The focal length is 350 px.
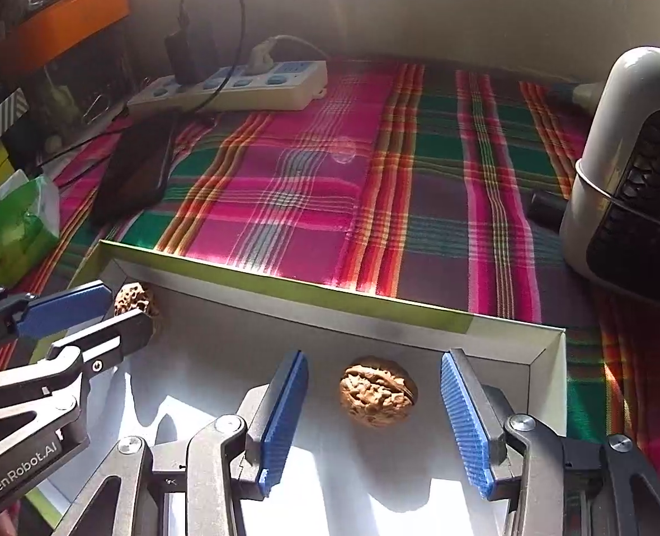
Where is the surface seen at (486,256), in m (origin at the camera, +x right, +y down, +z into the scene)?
(0.086, -0.006, 0.176)

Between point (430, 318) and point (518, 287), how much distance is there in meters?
0.07

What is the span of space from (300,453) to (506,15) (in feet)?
1.50

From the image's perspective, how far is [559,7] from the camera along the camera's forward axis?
0.24 m

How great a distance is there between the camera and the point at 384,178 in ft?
0.73

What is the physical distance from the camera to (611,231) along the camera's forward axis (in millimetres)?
119

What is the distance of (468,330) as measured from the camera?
12.5cm

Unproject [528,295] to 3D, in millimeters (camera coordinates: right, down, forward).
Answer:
(102, 14, 157)

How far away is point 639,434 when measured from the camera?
10.0 cm

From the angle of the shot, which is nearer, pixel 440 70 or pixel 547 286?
pixel 547 286

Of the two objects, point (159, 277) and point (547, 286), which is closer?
point (547, 286)

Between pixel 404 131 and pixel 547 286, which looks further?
pixel 404 131

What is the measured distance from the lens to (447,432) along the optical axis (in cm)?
12.3

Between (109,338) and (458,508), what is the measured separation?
159 mm

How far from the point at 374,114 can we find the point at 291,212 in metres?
0.14

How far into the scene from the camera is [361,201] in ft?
0.69

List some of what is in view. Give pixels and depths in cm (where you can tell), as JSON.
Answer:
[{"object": "orange bin", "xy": [61, 25]}, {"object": "ridged walnut", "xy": [378, 391], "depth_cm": 11.7}]

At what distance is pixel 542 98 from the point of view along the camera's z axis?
292 mm
